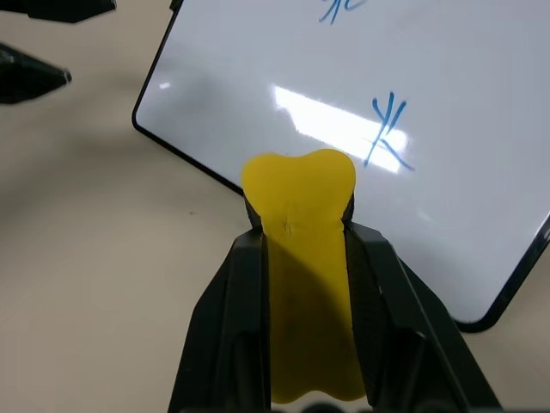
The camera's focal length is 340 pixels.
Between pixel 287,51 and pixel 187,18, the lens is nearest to pixel 287,51.
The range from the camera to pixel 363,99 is 19.0 cm.
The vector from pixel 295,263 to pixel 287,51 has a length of 16.7 cm.
